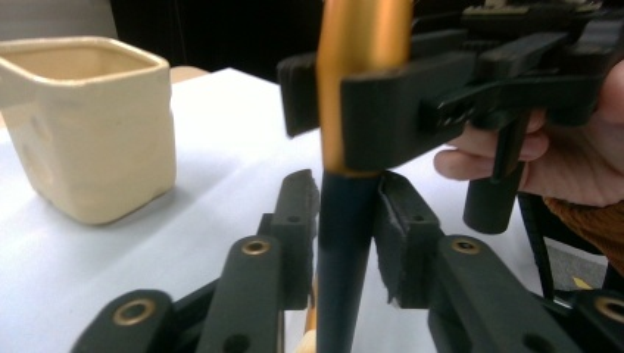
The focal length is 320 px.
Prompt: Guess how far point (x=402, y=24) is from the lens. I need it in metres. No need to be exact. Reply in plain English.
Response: The depth of point (x=402, y=24) is 0.07 meters.

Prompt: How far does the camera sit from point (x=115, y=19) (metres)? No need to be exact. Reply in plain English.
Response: Along the camera's viewing axis, point (x=115, y=19) is 1.15 meters out.

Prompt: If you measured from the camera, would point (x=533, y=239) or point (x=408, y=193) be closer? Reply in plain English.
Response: In the comparison between point (x=533, y=239) and point (x=408, y=193), the closer to the camera is point (x=408, y=193).

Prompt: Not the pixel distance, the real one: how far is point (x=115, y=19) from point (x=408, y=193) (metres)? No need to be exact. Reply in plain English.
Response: The Euclidean distance from point (x=115, y=19) to point (x=408, y=193) measures 1.43 meters.

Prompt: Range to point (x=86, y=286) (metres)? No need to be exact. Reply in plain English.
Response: In camera coordinates, point (x=86, y=286) has a depth of 0.19 meters.

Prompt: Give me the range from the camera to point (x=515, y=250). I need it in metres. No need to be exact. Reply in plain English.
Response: The depth at point (x=515, y=250) is 0.30 meters.

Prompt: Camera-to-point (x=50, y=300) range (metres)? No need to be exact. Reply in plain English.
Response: The estimated depth of point (x=50, y=300) from the camera is 0.18 meters.

